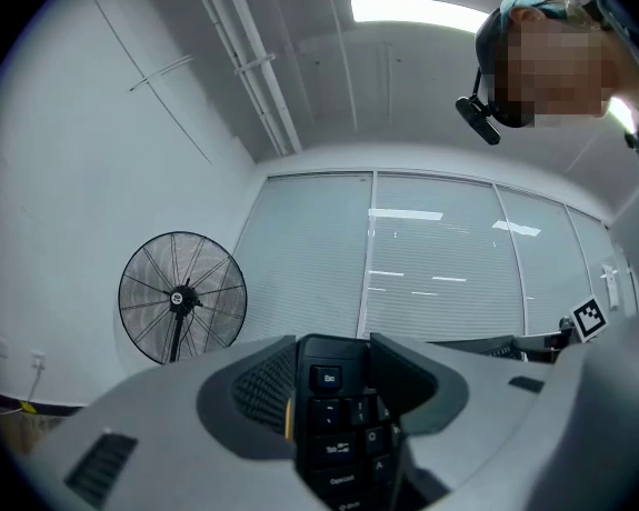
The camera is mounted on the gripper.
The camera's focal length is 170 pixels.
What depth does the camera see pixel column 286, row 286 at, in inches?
I'd say 41.5 in.
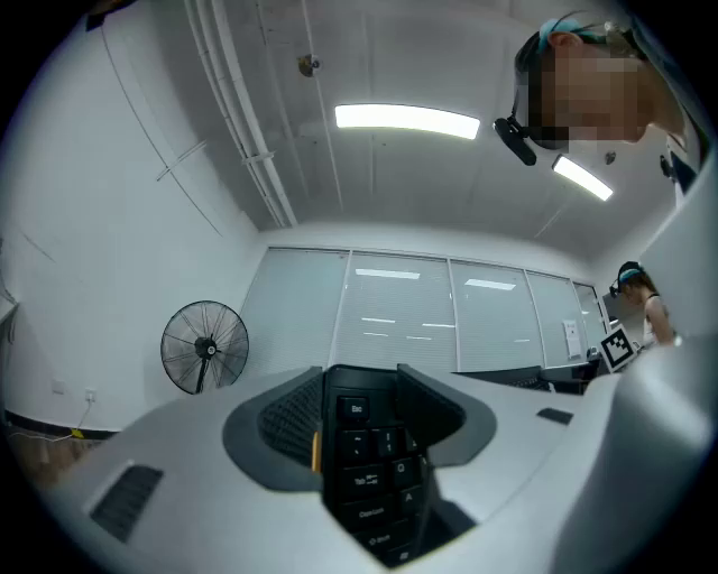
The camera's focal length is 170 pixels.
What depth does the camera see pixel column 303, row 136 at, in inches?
I'd say 40.4 in.
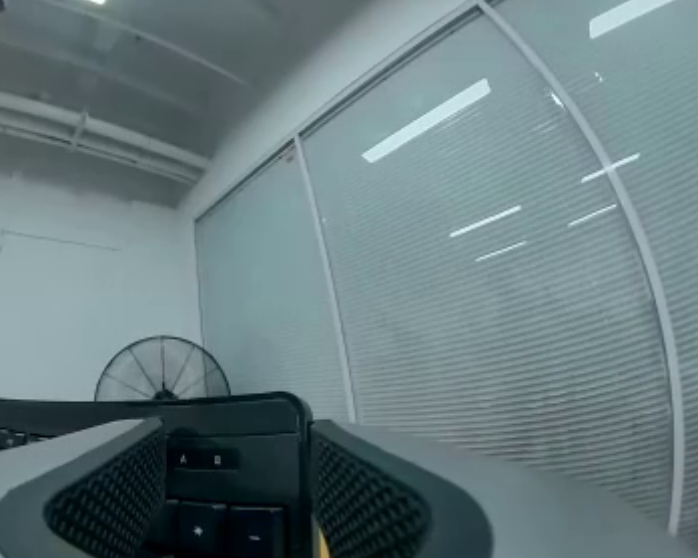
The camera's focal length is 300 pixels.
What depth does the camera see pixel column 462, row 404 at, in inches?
I'd say 24.6 in.
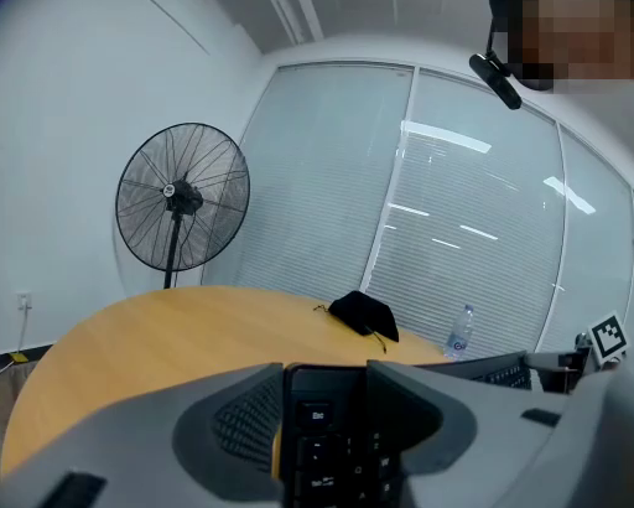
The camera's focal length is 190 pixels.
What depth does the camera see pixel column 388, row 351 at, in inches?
I'd say 17.5 in.
